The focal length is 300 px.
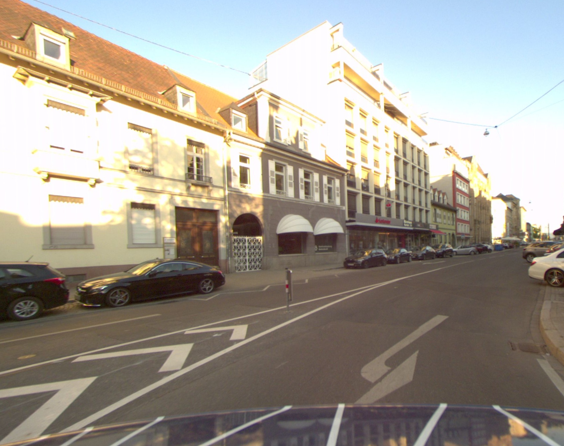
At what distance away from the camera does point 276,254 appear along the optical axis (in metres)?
21.0

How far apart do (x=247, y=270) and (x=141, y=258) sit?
7.44 meters

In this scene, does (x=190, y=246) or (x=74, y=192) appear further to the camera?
(x=190, y=246)

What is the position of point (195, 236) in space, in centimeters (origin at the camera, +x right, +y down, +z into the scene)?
(-439, 81, 1745)

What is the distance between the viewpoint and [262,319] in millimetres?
7407

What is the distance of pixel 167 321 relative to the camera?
8.11 meters

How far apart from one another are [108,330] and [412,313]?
7.11 m

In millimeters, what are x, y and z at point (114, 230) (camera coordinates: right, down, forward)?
(-6948, 433, 14765)

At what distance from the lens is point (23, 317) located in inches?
347

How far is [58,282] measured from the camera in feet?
31.4

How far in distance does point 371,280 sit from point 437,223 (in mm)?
37864

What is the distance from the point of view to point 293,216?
22.1 metres

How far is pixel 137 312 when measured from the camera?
388 inches

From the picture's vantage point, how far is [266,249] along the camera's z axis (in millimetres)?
20467

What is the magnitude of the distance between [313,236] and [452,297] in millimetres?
15578

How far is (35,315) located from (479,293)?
1264cm

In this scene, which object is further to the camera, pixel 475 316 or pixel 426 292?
pixel 426 292

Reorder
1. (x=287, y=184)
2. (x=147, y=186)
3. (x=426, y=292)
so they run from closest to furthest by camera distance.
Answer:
(x=426, y=292) < (x=147, y=186) < (x=287, y=184)

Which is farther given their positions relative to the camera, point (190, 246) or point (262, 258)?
point (262, 258)

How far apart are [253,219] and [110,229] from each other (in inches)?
325

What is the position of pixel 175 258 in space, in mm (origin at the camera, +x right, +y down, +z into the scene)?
(-5052, 1838, 16386)

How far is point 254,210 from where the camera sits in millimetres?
20062

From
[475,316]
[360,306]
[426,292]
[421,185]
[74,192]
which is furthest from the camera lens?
[421,185]
